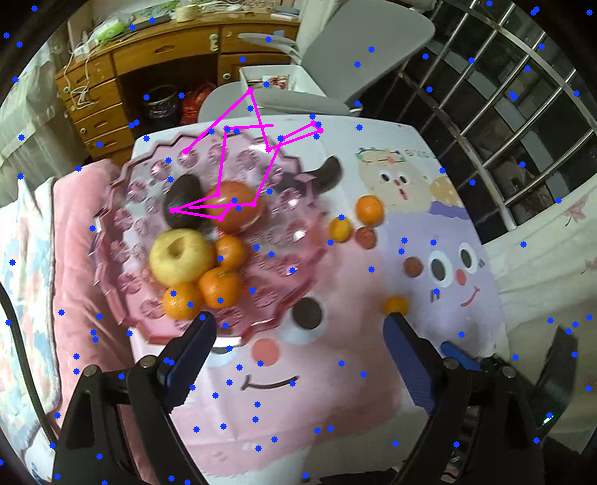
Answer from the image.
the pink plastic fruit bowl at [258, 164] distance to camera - 29.1 cm
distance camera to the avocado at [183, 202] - 23.9 cm
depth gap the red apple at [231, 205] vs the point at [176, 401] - 17.7 cm
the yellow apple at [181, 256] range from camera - 21.2 cm
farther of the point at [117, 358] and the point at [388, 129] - the point at [388, 129]
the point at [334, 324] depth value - 28.3 cm
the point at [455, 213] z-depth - 41.6 cm
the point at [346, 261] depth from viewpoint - 31.8 cm
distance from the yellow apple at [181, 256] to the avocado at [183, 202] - 7.0 cm
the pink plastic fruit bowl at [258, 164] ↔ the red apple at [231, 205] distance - 8.5 cm
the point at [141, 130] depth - 98.0 cm
